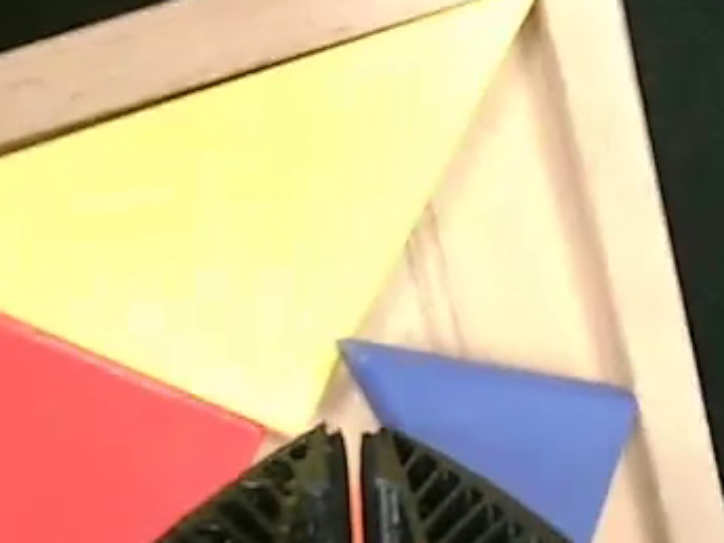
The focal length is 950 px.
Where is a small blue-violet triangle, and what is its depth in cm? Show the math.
Pixel: (514, 438)
Opposite edges: (350, 374), (615, 473)
Size in the image = √((615 − 350)² + (473 − 374)²) = 283 px
Real size ≈ 4.4 cm
Distance = focal length × real size / size in the image = 950 × 4.4 / 283 = 14.8 cm
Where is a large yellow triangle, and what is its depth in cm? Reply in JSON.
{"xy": [190, 217], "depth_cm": 13.1}
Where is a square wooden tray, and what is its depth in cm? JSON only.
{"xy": [190, 49], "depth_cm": 12.5}
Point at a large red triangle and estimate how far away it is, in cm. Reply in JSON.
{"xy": [1, 449], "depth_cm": 13.8}
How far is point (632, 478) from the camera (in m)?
0.158
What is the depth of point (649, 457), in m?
0.154
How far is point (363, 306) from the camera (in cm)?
13.7
